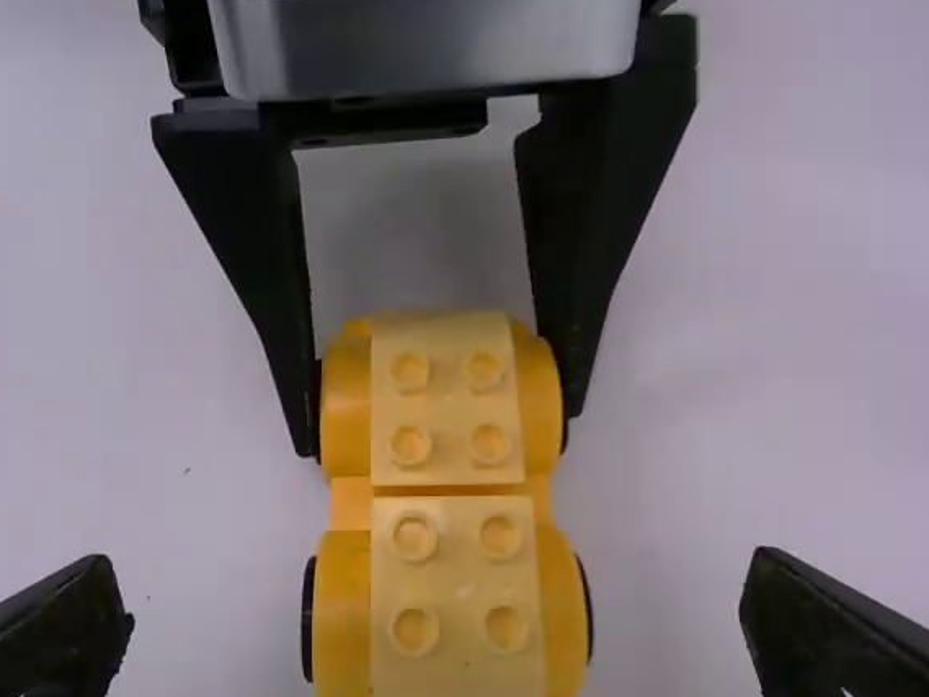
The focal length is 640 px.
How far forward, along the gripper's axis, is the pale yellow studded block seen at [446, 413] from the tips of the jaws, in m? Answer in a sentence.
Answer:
Ignoring sideways offset, the pale yellow studded block seen at [446, 413] is ahead of the fingertips along the gripper's axis by 0.045 meters.
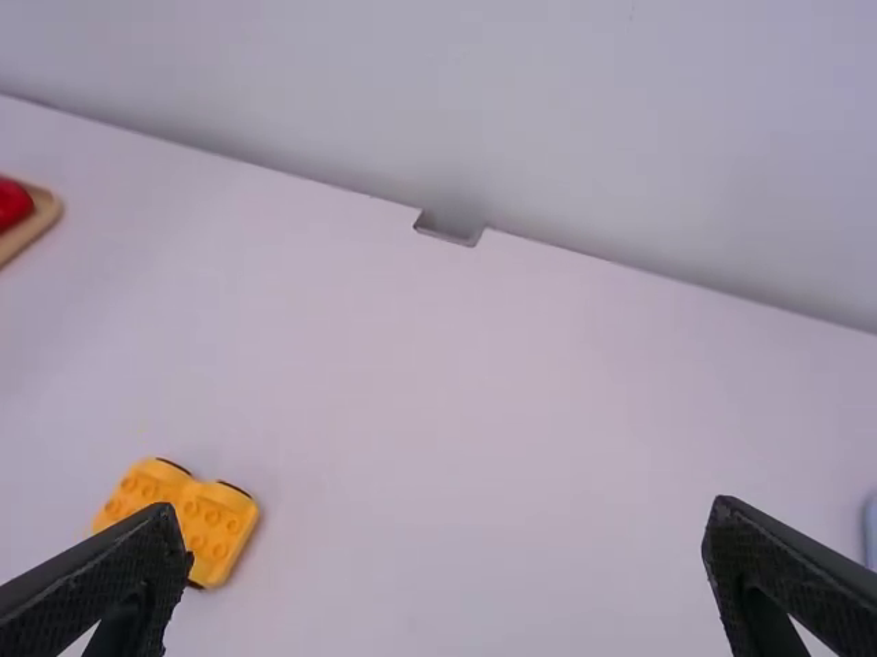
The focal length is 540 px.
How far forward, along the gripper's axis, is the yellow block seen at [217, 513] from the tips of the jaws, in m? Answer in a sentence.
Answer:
Ignoring sideways offset, the yellow block seen at [217, 513] is ahead of the fingertips along the gripper's axis by 0.180 meters.
